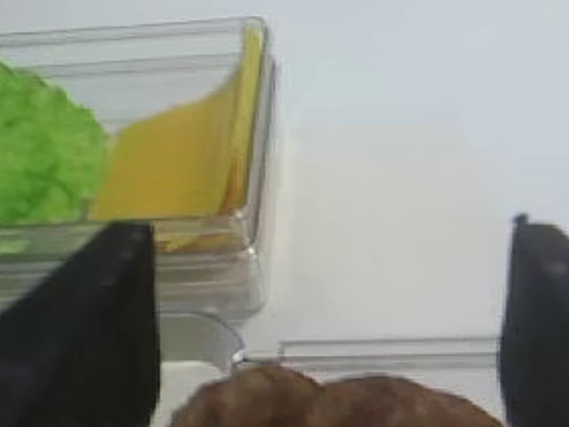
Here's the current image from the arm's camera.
the surface at (320, 399) compared to the surface at (491, 23), nearer: the surface at (320, 399)
z offset the surface at (88, 21) from the surface at (515, 359): 52 centimeters
the surface at (549, 274) depth: 10 centimeters
